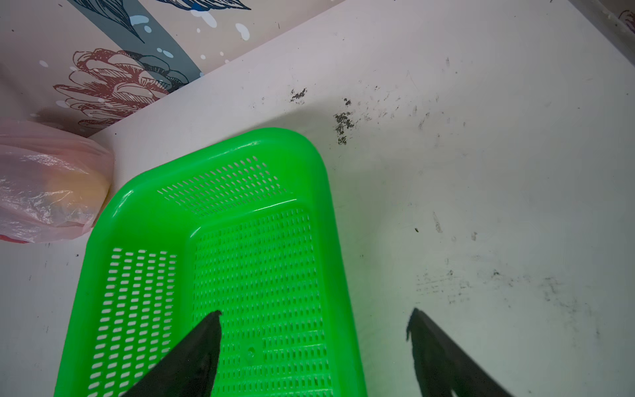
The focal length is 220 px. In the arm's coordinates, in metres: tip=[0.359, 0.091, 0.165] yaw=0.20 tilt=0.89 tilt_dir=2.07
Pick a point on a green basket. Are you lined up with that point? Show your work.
Green basket: pixel (215, 233)
Spot straight below the gripper: (344, 310)
Gap right in the image ≈ -0.197 m
Gap up in the image ≈ 0.079 m
Image right, in the arm's axes = (cos(yaw), sin(yaw)) = (cos(0.20), sin(0.20)) = (0.980, 0.199)
Image up, in the arm's axes = (-sin(yaw), cos(yaw)) = (-0.199, 0.980)
Move = gap right × image right + gap up × image up = -0.197 × (0.980, 0.199) + 0.079 × (-0.199, 0.980) = (-0.209, 0.038) m
Goal = tip + move = (0.359, 0.091) + (-0.209, 0.038) = (0.150, 0.129) m
Length of the move = √((-0.209)² + 0.038²) = 0.212 m
Lined up (within 0.02 m)? 0.212 ≥ 0.02, so no
